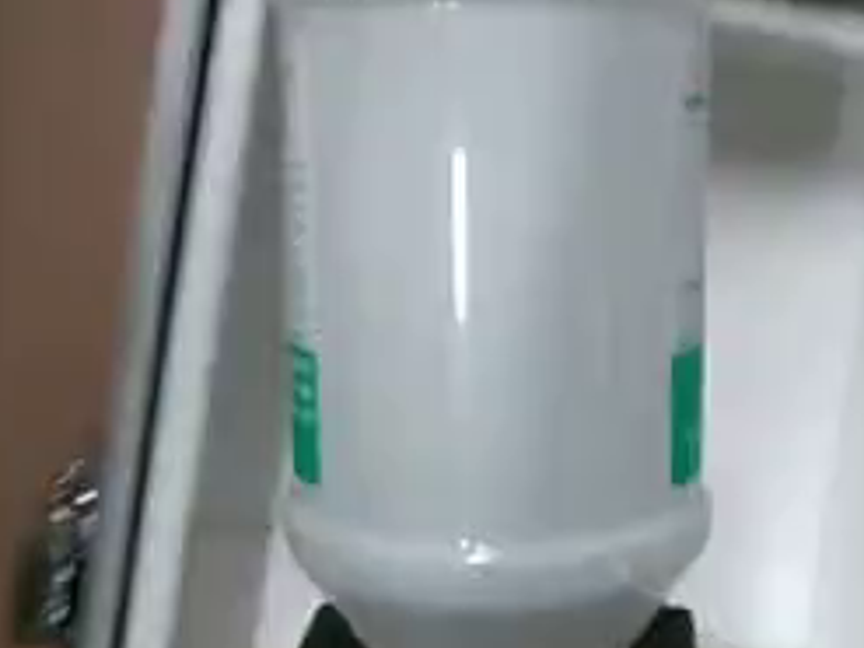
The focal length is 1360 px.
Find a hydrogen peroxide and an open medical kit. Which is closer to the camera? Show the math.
Hydrogen peroxide: at (491, 288), depth ≈ 12.4 cm
Open medical kit: at (858, 327), depth ≈ 28.1 cm
Comparison: 12.4 < 28.1
Closer: hydrogen peroxide
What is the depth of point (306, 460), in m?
0.135
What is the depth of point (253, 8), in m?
0.217
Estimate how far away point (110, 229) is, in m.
0.326
